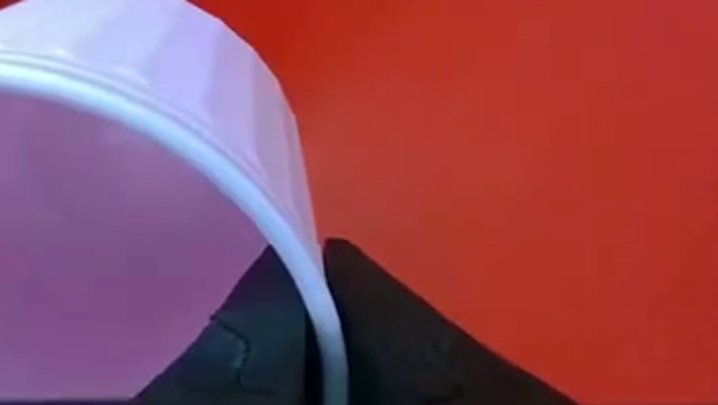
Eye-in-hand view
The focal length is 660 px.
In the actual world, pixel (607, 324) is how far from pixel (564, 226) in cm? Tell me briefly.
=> Close to 4 cm.
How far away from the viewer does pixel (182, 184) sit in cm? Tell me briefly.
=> 15 cm from the camera.
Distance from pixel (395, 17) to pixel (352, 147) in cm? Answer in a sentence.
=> I get 4 cm.
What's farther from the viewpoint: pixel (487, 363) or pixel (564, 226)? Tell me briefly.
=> Pixel (564, 226).
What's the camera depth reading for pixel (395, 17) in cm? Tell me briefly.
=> Around 20 cm.
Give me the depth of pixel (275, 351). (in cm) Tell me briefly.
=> 7 cm or so.
